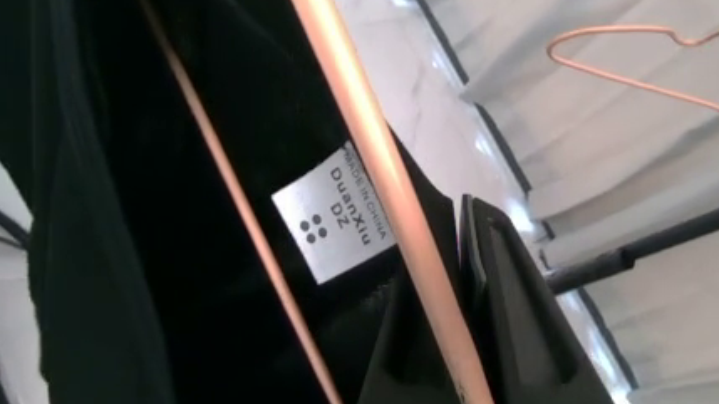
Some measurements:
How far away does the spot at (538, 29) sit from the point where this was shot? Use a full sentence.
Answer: Seen from the camera, the spot at (538, 29) lies at a depth of 1.45 m.
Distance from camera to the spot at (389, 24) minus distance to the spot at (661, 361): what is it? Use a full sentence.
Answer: The camera's distance to the spot at (389, 24) is greater than its distance to the spot at (661, 361) by 0.23 m.
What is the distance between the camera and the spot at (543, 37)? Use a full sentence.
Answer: From where the picture was taken, the spot at (543, 37) is about 1.45 m away.
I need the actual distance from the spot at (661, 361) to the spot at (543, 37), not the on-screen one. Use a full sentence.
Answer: A straight line from the spot at (661, 361) to the spot at (543, 37) would be 0.96 m long.
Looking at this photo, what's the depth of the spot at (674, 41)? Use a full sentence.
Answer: The distance between the camera and the spot at (674, 41) comes out to 1.21 m.
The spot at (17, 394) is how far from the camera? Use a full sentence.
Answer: From the lens, the spot at (17, 394) is about 0.71 m away.
